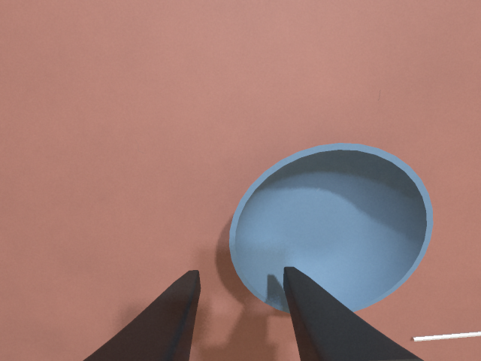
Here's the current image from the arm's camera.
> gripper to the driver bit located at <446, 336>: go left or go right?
Right.
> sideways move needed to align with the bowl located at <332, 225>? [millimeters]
57 mm to the right.
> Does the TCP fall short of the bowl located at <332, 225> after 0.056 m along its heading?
No.
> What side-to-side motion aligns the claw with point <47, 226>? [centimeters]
12 cm to the left.
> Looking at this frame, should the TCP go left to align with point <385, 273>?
No.
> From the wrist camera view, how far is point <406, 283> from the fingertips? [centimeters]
Approx. 12 cm.
